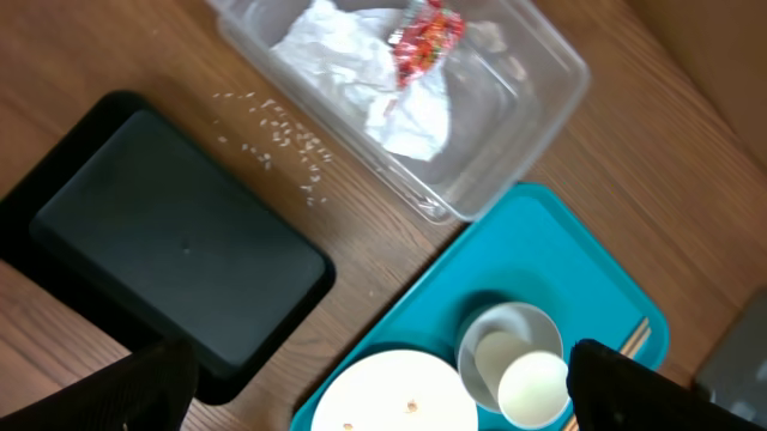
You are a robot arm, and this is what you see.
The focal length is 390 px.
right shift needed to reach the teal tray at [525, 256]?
Yes
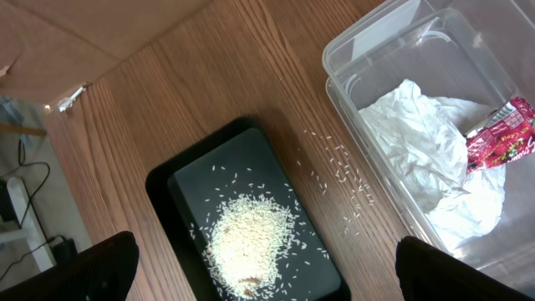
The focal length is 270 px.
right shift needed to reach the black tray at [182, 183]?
No
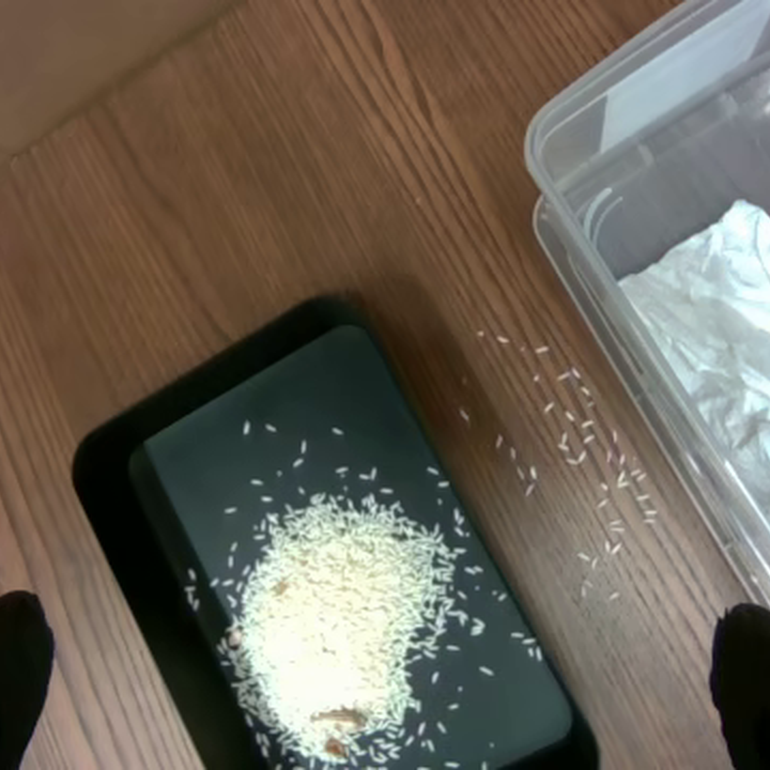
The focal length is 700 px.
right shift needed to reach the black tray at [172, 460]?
No
